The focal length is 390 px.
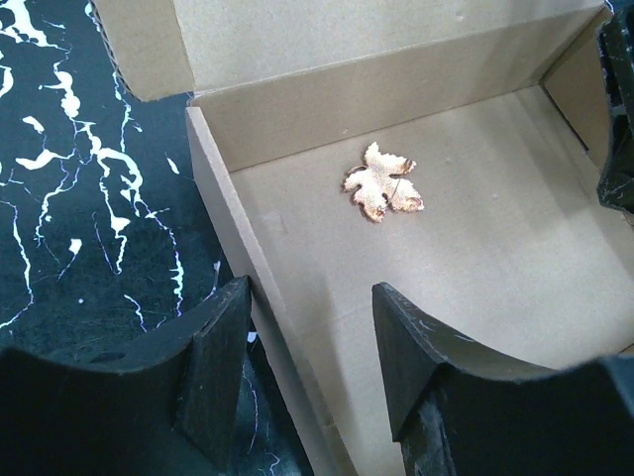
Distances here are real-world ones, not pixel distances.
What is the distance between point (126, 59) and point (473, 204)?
0.192m

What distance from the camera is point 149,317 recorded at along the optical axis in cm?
17.3

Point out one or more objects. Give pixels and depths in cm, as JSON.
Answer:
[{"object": "black marbled table", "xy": [59, 149], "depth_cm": 18.8}]

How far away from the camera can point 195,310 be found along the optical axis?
0.339ft

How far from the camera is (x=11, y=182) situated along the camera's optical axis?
0.582ft

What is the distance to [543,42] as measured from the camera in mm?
228

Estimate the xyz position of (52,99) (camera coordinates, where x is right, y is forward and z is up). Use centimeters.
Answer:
(-13.6, 19.5, 7.2)

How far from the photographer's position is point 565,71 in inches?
10.19

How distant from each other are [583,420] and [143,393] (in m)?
0.058

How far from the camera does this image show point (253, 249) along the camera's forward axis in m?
0.129

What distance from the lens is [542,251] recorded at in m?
0.232

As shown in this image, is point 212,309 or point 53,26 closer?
point 212,309

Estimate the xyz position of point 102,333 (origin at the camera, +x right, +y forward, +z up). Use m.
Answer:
(-0.094, 0.166, -0.040)

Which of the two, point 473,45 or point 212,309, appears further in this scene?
point 473,45

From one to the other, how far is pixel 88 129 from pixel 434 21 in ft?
0.578

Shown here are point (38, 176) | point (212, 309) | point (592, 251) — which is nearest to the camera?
point (212, 309)

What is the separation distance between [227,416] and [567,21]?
269mm

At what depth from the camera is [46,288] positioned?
0.548ft
